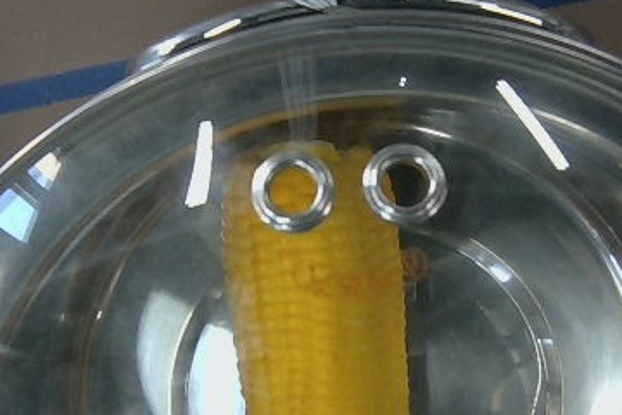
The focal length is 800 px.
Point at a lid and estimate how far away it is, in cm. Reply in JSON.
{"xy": [361, 229], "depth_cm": 21.7}
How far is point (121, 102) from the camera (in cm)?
17.9
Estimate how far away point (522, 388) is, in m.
0.28
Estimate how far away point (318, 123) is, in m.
0.20
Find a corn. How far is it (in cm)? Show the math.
Pixel: (317, 294)
Edges: (236, 335), (404, 311)
Apparent span = √((404 − 236)² + (335 − 311)²) = 170 px
True span ≈ 4.9 cm
Distance = focal length × true span / apparent span = 800 × 4.9 / 170 = 23.1 cm
